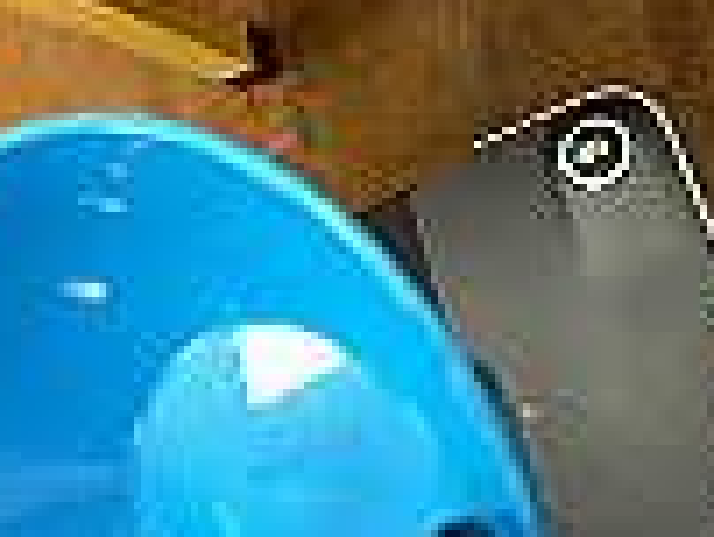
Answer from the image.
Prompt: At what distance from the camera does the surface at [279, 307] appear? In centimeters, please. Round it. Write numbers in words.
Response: Eighteen centimetres.

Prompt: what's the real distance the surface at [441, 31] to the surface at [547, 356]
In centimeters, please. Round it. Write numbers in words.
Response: Fifty-five centimetres.

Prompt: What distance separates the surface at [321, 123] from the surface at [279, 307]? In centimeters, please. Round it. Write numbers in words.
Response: Eighty-five centimetres.

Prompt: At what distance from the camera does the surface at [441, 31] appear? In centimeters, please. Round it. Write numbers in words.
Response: Eighty-seven centimetres.

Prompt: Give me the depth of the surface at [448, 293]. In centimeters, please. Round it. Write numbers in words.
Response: Fifty-six centimetres.

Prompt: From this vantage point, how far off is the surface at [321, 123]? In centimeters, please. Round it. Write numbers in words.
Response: Ninety-nine centimetres.

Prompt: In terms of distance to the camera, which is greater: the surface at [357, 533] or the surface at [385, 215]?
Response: The surface at [385, 215].

